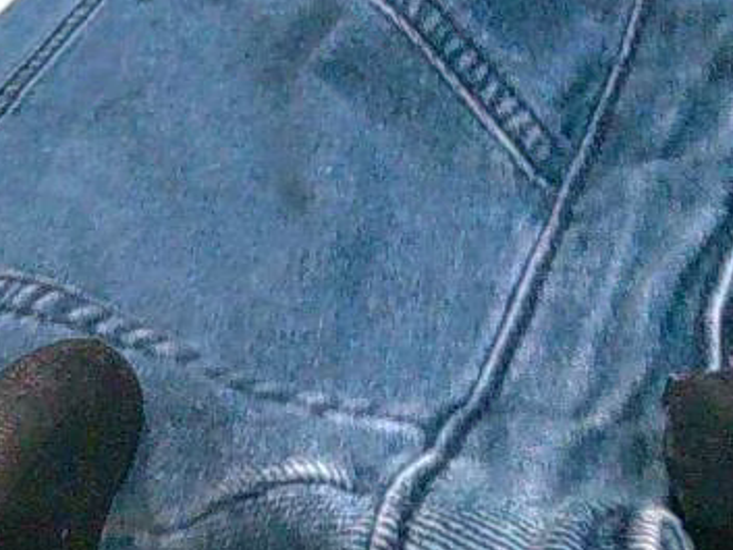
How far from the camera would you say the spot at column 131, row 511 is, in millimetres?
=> 105mm
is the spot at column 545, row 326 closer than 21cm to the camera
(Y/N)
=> Y
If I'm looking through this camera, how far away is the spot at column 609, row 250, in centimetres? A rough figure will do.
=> 14cm
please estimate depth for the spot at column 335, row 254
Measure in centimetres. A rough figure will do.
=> 14cm
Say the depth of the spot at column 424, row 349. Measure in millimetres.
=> 130mm
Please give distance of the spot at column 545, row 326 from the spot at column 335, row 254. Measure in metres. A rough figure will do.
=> 0.04m
